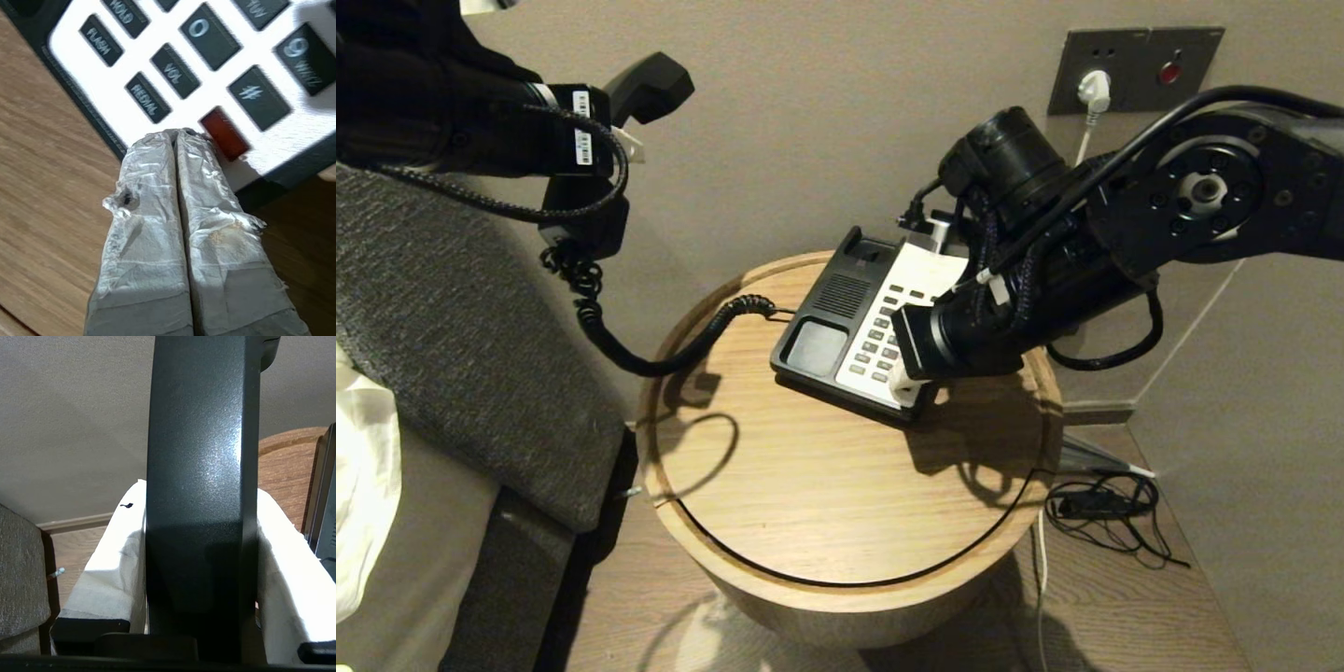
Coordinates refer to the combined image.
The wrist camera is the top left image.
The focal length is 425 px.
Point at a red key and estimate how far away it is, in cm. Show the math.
Pixel: (225, 134)
Endpoints: (208, 113), (239, 156)
Span in pixels = √((239 - 208)² + (156 - 113)²) = 53 px
Actual span ≈ 1.5 cm
Distance = focal length × actual span / span in pixels = 425 × 1.5 / 53 = 12.0 cm
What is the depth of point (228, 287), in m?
0.09
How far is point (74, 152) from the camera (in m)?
0.19
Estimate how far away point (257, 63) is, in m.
0.11
